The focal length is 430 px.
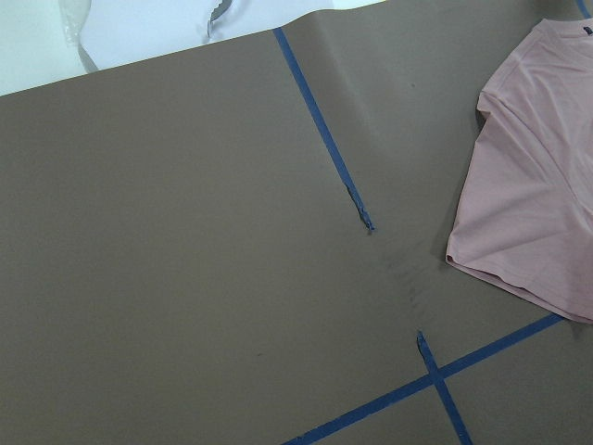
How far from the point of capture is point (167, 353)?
0.373 meters

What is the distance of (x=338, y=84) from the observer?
0.474 meters

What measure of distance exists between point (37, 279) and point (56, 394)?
99 mm

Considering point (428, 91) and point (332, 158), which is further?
point (428, 91)

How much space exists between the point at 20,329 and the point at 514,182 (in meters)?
0.500

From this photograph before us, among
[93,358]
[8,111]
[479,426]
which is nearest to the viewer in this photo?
[93,358]

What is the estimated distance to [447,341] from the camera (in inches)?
16.09

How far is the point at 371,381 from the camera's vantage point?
38.9cm

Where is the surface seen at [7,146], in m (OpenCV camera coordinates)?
(-0.273, -0.074, 0.405)

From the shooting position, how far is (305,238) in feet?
1.375

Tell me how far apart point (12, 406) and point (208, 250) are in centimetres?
20.1

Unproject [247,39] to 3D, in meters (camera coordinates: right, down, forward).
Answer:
(-0.054, -0.204, 0.475)

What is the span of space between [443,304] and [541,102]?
10.95 inches

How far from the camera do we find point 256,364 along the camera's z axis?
380 mm

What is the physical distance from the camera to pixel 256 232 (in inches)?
16.31

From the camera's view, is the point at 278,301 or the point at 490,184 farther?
the point at 490,184

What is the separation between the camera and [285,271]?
0.407 m

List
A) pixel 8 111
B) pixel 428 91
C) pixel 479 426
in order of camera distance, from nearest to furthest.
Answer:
1. pixel 479 426
2. pixel 8 111
3. pixel 428 91

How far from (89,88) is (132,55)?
5.95 inches

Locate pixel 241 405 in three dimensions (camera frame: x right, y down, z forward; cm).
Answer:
(-4.8, 15.5, 36.9)

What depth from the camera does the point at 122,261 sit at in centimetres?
39.0

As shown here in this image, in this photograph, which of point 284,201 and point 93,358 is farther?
point 284,201

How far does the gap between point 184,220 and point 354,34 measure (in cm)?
28.9
